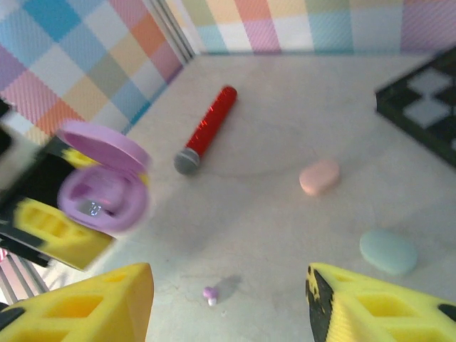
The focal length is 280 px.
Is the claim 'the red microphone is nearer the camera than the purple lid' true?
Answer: no
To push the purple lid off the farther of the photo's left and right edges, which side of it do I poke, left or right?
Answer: left
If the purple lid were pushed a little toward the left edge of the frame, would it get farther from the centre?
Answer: yes
